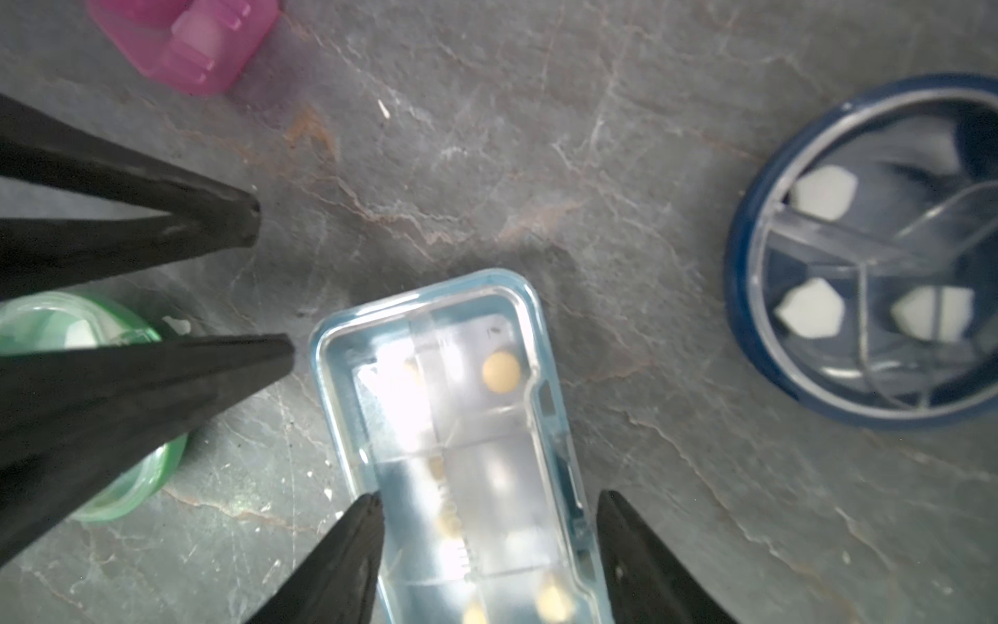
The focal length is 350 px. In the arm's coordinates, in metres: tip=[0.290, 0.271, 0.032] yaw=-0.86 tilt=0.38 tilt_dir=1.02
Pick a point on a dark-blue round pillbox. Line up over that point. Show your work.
Dark-blue round pillbox: at (865, 254)
Spot straight below the gripper: (496, 480)
Offset right in the picture ≈ 0.093 m
Offset up in the picture ≈ 0.065 m
Picture right, in the arm's axes = (cos(yaw), sin(yaw)) = (cos(-0.86), sin(-0.86)) = (0.652, -0.758)
Picture up, in the arm's axes = (-sin(yaw), cos(yaw)) = (0.758, 0.652)
Move = offset right × picture right + offset up × picture up = 0.093 × (0.652, -0.758) + 0.065 × (0.758, 0.652) = (0.110, -0.028) m
New position = tip + move = (0.290, 0.271) + (0.110, -0.028) = (0.400, 0.243) m
Length of the move = √(0.110² + (-0.028)²) = 0.114 m
Lined up before the move (within 0.02 m)? 0.114 ≥ 0.02, so no
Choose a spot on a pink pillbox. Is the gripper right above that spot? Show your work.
Pink pillbox: at (189, 38)
Spot straight below the gripper: (496, 480)
Offset right in the picture ≈ -0.083 m
Offset up in the picture ≈ 0.117 m
Picture right, in the arm's axes = (cos(yaw), sin(yaw)) = (cos(-0.86), sin(-0.86)) = (0.652, -0.758)
Picture up, in the arm's axes = (-sin(yaw), cos(yaw)) = (0.758, 0.652)
Move = offset right × picture right + offset up × picture up = -0.083 × (0.652, -0.758) + 0.117 × (0.758, 0.652) = (0.035, 0.139) m
New position = tip + move = (0.290, 0.271) + (0.035, 0.139) = (0.325, 0.410) m
Length of the move = √(0.035² + 0.139²) = 0.143 m
Lined up (within 0.02 m)? 0.143 ≥ 0.02, so no
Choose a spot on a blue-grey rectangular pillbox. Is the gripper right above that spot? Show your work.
Blue-grey rectangular pillbox: at (465, 432)
Spot straight below the gripper: (496, 480)
Offset right in the picture ≈ -0.010 m
Offset up in the picture ≈ 0.013 m
Picture right, in the arm's axes = (cos(yaw), sin(yaw)) = (cos(-0.86), sin(-0.86)) = (0.652, -0.758)
Picture up, in the arm's axes = (-sin(yaw), cos(yaw)) = (0.758, 0.652)
Move = offset right × picture right + offset up × picture up = -0.010 × (0.652, -0.758) + 0.013 × (0.758, 0.652) = (0.003, 0.016) m
New position = tip + move = (0.290, 0.271) + (0.003, 0.016) = (0.293, 0.287) m
Length of the move = √(0.003² + 0.016²) = 0.016 m
Lined up (within 0.02 m)? 0.016 < 0.02, so yes
